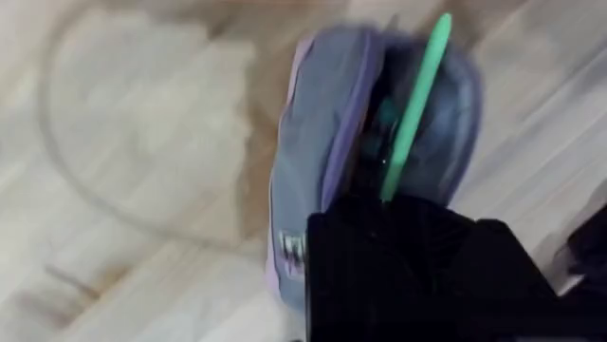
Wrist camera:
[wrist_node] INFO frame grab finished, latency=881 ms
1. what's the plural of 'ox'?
Oxen
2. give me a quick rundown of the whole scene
A blurry view looks down on a pale wood-look surface with a grey, purple-trimmed pouch on it. A bright green stick-like item, likely a pen, pokes out of the pouch, and black gripper parts cover the bottom of the view. A faint curved line runs across the surface on the left.
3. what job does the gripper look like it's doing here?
Putting a pen in or taking it out of a pouch
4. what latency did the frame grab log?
The frame grab logged a latency of 881 ms.
5. 0.6 meters — is the spot at <524, 86> closer than that to the camera? Yes or no?
yes
6. how much further is the spot at <156, 135> than the spot at <428, 61> from the cam
0.048 meters
7. What is the distance between the green pen at <410, 114> and the spot at <58, 325>, measured point to point?
0.306 meters
8. hey which is further back, the spot at <58, 325> or the green pen at <410, 114>
the spot at <58, 325>
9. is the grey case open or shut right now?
The grey case is open.
